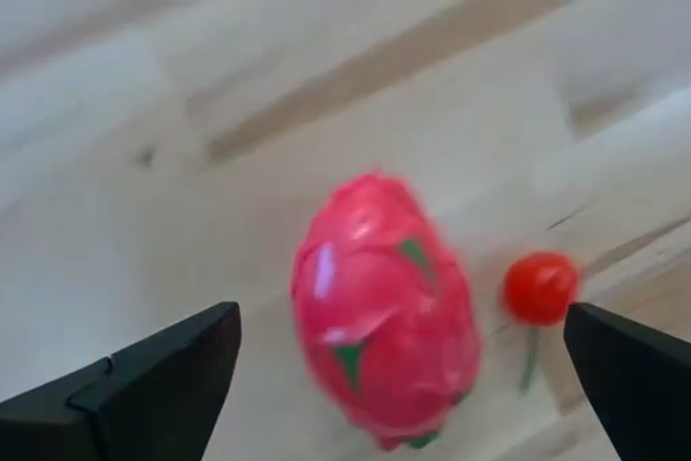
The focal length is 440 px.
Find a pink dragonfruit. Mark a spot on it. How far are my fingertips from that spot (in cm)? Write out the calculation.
Where the fingertips would meet: at (414, 325), depth: about 11.0 cm
Pink dragonfruit: at (381, 327), depth: about 9.8 cm
Ahead = object depth - fingertip depth = 9.8 - 11.0 = -1.2 cm
Right of the fingertips: about -0.8 cm
Down from the fingertips: about -0.2 cm
Straight-line distance = sqrt(ahead^2 + right^2 + down^2) = sqrt((-1.2)^2 + (-0.8)^2 + (-0.2)^2) = 1.5 cm
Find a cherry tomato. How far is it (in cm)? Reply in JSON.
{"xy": [539, 287], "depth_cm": 13.5}
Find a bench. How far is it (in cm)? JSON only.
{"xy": [97, 204], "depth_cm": 12.4}
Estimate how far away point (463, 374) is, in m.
0.11
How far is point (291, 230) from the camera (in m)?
0.14
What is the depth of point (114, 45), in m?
0.12
